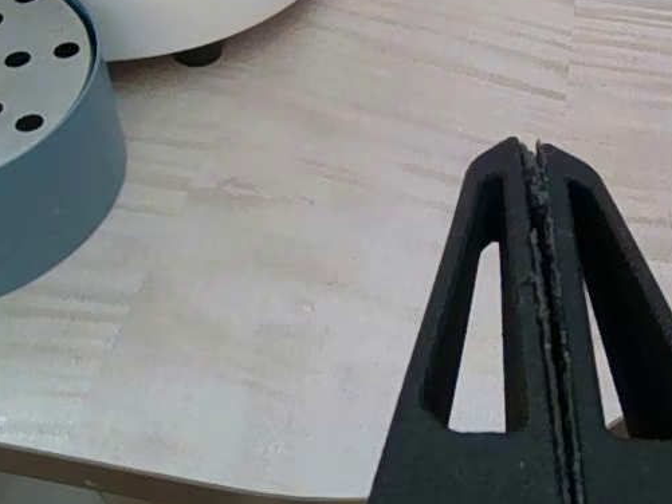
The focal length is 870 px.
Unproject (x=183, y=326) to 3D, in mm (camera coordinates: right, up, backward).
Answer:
(-45, -22, -270)

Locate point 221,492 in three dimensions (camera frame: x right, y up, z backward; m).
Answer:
(-0.029, -0.064, -0.239)

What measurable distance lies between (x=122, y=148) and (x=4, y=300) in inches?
2.54

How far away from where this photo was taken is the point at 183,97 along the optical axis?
0.337 m

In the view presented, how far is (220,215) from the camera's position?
298 millimetres

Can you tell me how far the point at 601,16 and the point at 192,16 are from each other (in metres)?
0.177

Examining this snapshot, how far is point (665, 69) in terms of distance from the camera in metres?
0.342

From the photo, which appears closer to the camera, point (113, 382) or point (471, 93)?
point (113, 382)

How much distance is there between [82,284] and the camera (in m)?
0.281

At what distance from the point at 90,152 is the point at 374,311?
10.2cm

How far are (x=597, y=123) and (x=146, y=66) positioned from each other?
0.179 m

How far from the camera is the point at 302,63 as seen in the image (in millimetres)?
348

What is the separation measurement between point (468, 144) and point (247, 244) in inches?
3.58

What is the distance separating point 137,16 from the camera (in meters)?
0.318

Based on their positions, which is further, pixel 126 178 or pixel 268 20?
pixel 268 20

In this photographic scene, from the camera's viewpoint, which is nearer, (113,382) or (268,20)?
(113,382)

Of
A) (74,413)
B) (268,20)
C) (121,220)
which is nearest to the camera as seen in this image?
(74,413)

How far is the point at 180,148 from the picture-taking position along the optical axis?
1.047 feet

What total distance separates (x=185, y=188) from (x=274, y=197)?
3.1 centimetres

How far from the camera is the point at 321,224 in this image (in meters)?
0.294

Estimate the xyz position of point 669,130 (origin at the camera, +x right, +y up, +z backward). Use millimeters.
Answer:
(130, 47, -319)

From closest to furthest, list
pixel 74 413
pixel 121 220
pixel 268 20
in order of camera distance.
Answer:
pixel 74 413 < pixel 121 220 < pixel 268 20

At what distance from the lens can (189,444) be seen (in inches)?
9.64
